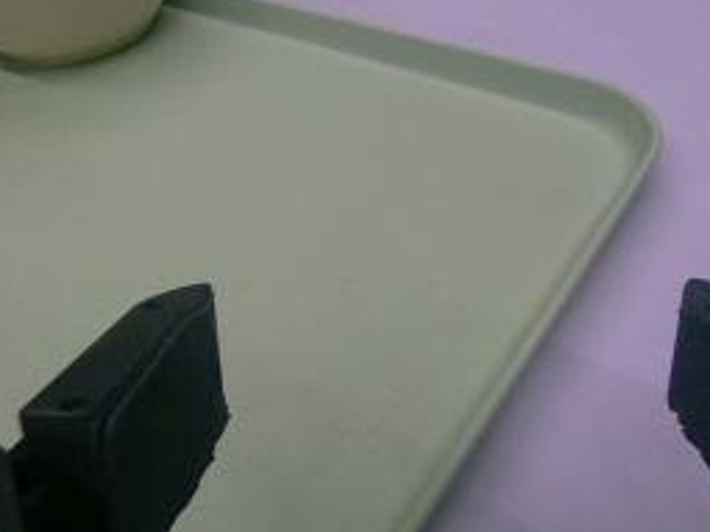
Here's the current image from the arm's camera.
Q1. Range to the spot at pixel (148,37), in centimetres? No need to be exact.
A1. 30 centimetres

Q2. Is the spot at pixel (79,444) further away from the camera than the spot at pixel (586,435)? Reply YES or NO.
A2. NO

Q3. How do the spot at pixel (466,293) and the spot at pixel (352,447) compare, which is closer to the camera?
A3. The spot at pixel (352,447)

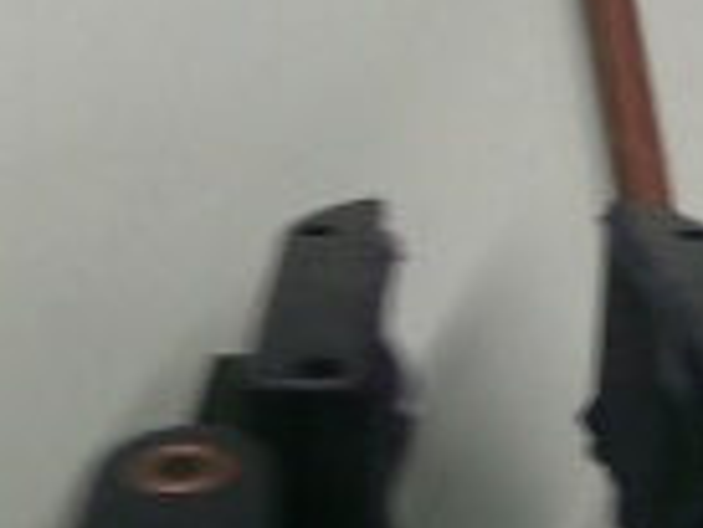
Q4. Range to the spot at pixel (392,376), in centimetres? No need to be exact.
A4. 9 centimetres

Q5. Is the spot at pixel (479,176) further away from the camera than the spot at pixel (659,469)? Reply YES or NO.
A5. YES

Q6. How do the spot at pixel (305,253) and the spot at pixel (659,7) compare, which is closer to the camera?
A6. The spot at pixel (305,253)

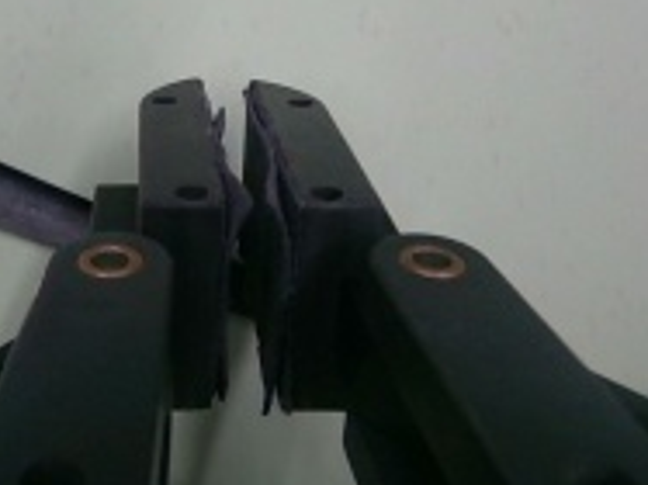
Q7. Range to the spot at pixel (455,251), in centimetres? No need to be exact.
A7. 8 centimetres

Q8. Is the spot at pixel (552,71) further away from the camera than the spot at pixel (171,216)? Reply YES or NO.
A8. YES

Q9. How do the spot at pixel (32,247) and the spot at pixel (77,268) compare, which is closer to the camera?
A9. The spot at pixel (77,268)

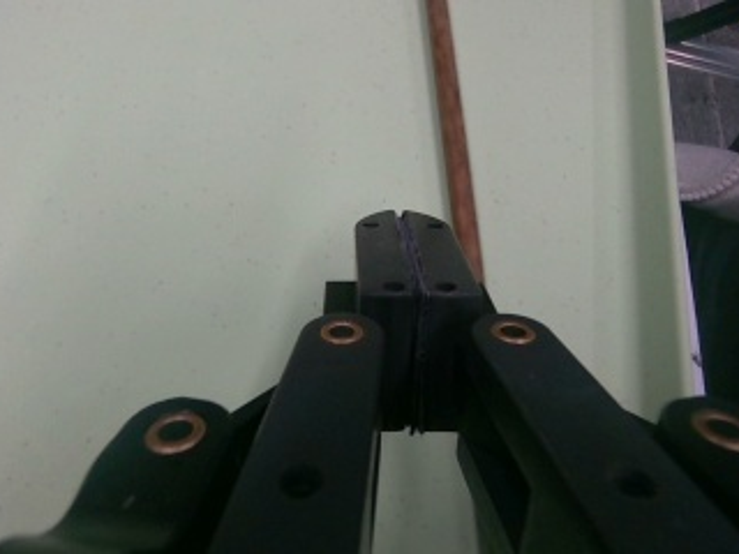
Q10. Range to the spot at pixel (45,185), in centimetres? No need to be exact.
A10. 12 centimetres

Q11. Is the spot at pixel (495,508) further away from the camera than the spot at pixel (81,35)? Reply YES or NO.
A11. NO

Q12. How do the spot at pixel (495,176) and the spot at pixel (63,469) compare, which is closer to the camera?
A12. The spot at pixel (63,469)

